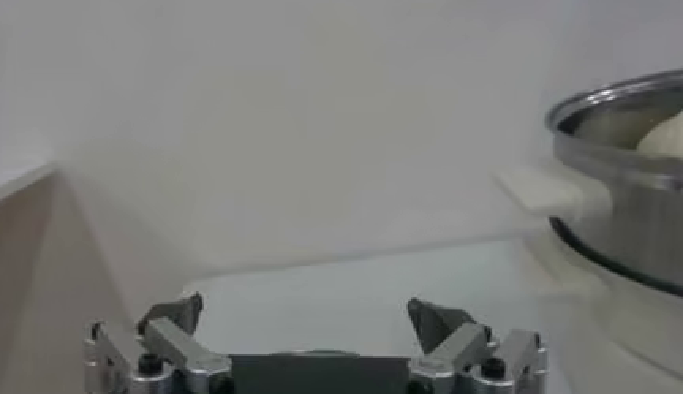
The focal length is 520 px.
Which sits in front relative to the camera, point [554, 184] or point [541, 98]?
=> Should be point [554, 184].
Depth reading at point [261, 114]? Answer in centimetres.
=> Its depth is about 69.5 centimetres.
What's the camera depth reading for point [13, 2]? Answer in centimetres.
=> Around 65.9 centimetres.
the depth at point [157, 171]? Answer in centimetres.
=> Approximately 72.4 centimetres.
